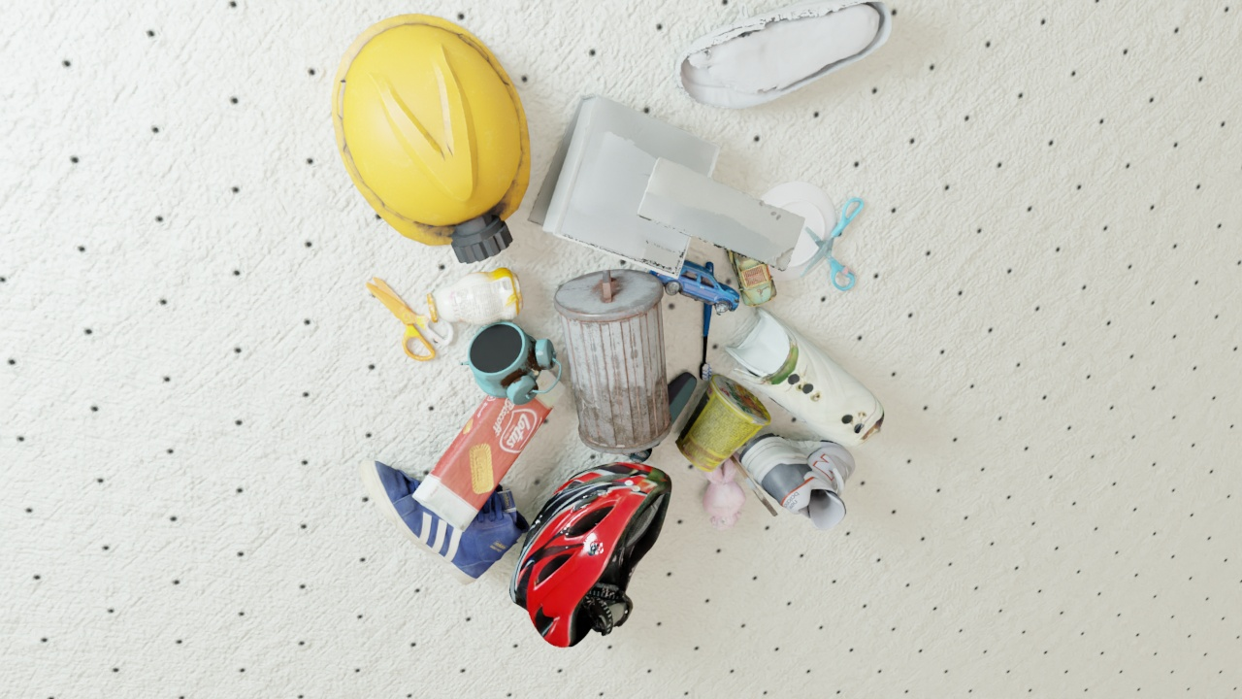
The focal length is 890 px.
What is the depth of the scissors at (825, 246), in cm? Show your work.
Edges: (850, 197), (841, 291)
Real size across the view ≈ 12.5 cm
Size in the image = √((850 - 841)² + (291 - 197)²) = 94 px
Distance from the camera = focal length × real size / size in the image = 890 × 12.5 / 94 = 118.4 cm
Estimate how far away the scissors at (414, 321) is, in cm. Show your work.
Edges: (375, 277), (425, 361)
Real size across the view ≈ 11.6 cm
Size in the image = √((425 - 375)² + (361 - 277)²) = 98 px
Distance from the camera = focal length × real size / size in the image = 890 × 11.6 / 98 = 105.3 cm
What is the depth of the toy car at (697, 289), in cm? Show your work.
Edges: (655, 273), (738, 306)
Real size across the view ≈ 11.2 cm
Size in the image = √((738 - 655)² + (306 - 273)²) = 89 px
Distance from the camera = focal length × real size / size in the image = 890 × 11.2 / 89 = 112.0 cm
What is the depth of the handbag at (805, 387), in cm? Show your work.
Edges: (743, 338), (877, 432)
Real size across the view ≈ 21.8 cm
Size in the image = √((877 - 743)² + (432 - 338)²) = 164 px
Distance from the camera = focal length × real size / size in the image = 890 × 21.8 / 164 = 118.3 cm
